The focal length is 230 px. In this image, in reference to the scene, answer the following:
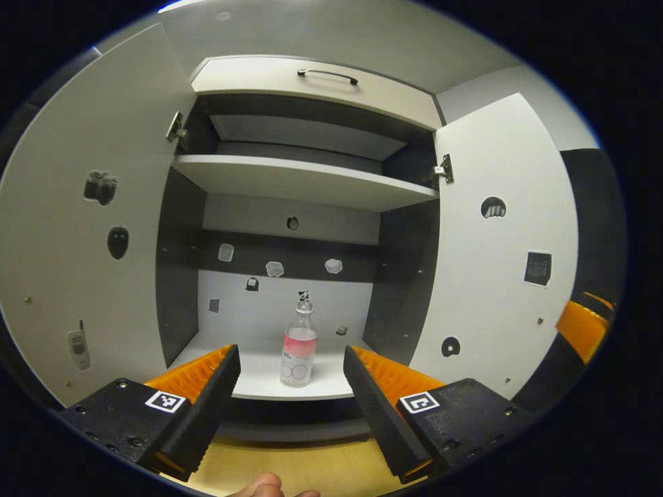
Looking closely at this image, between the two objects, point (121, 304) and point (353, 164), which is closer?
point (121, 304)

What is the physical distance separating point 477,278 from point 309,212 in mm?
440

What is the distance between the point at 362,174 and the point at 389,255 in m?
0.263

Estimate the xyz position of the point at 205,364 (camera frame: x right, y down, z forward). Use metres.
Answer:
(-0.074, 0.082, 0.101)

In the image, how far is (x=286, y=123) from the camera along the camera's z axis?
1.430 ft

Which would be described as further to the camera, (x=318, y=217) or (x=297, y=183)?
(x=318, y=217)

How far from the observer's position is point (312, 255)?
578 mm

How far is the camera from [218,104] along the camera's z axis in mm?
317

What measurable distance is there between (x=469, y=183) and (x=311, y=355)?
1.357 ft

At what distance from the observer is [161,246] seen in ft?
0.882

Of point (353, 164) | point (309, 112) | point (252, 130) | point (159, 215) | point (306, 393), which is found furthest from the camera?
point (353, 164)

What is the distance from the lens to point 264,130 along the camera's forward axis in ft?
1.548

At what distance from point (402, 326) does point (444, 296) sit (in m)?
0.148

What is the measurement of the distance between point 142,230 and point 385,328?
534 millimetres

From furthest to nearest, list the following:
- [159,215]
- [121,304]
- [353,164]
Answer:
1. [353,164]
2. [159,215]
3. [121,304]

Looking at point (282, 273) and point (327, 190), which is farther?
point (282, 273)

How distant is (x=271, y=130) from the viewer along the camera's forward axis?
18.68 inches

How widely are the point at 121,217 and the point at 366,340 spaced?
0.630m

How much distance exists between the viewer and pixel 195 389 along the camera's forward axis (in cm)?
7.5

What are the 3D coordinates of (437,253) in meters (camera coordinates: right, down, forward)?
(0.193, 0.010, 0.367)

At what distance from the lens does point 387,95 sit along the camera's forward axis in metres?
0.352

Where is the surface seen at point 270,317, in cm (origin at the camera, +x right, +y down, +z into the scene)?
(-16.0, 21.2, 55.1)

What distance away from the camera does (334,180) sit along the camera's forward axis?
385 mm
